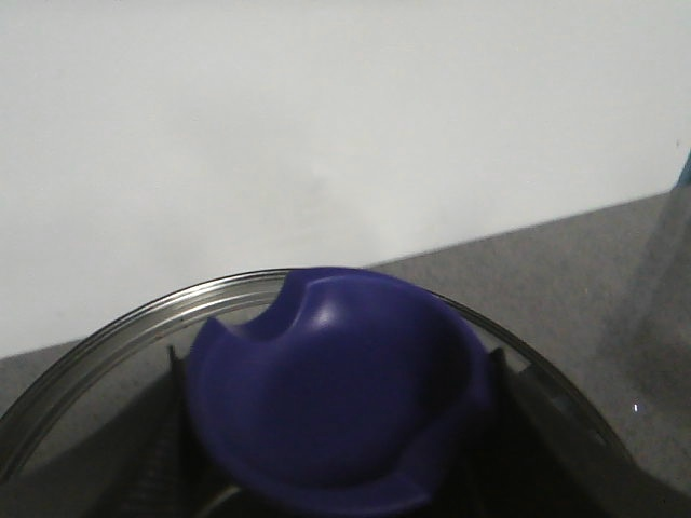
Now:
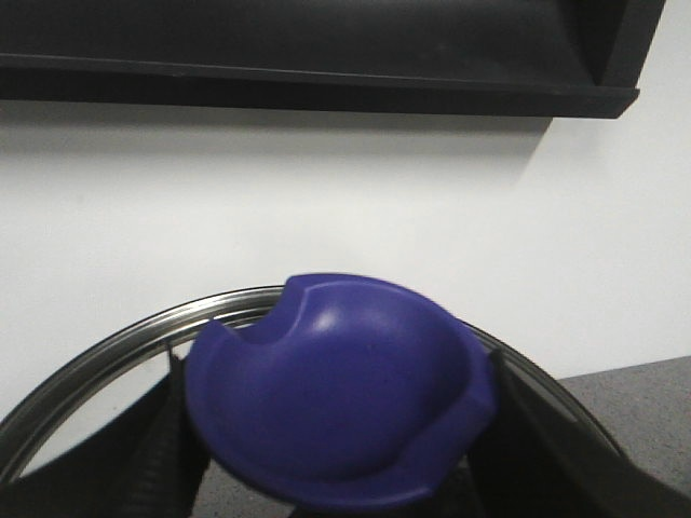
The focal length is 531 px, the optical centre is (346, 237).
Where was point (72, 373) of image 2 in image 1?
moved
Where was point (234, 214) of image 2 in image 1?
[55, 31]
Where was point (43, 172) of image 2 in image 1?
out of view
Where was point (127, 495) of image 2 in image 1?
on the gripper
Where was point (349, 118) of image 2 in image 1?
out of view
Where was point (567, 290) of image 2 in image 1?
[496, 135]
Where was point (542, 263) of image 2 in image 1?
[469, 103]
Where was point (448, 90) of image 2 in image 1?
out of view
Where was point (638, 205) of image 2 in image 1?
[578, 28]
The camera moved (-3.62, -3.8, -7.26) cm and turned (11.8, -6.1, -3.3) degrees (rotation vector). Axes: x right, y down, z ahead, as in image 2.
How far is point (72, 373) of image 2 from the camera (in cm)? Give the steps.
Match in image 1: it moved, so can't triangulate
Estimated depth ≈ 15.0 cm
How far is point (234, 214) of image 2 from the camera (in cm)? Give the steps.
Match in image 1: (55, 31)
Lens distortion: small
Corrected for the turn = (55, 31) rotated by (-11.8, 6.1, 3.3) degrees = (146, 143)
Disparity in x = 146 - 234 = -88 px
Pixels from centre = 146 - 346 = -200 px
Depth = (focal length · move right - pixels from centre · move ahead) / disparity = (531 · (-3.62) - (-200) · (-7.26)) / (-88) = (-1922.22 - 1452) / (-88) = -3374.22 / (-88) = 38.3 cm
